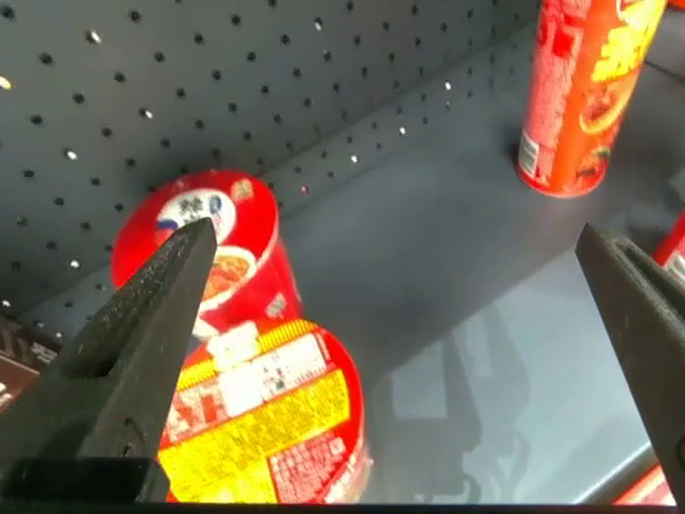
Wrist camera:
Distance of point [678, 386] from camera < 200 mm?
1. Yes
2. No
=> 1
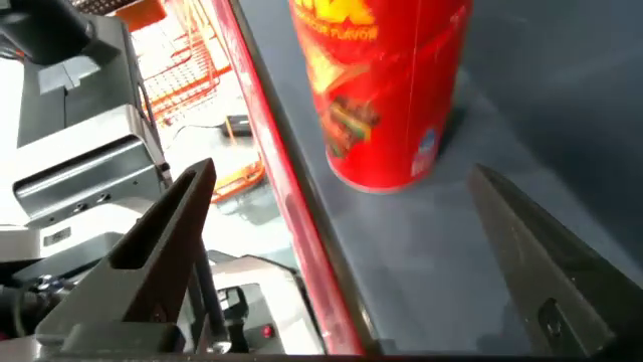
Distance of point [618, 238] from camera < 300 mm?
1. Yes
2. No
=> 1
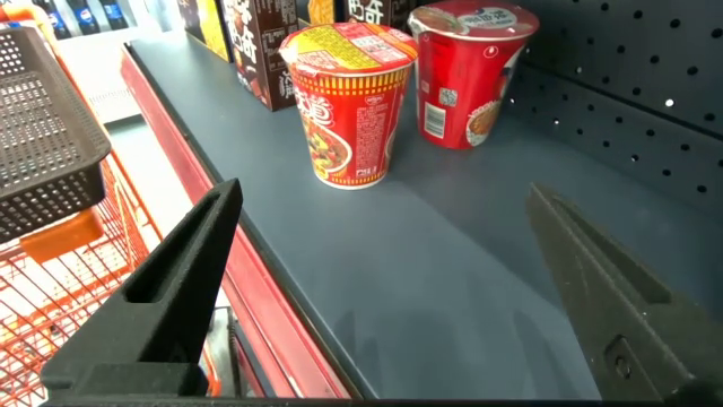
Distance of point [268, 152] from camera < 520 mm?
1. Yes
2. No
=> 1
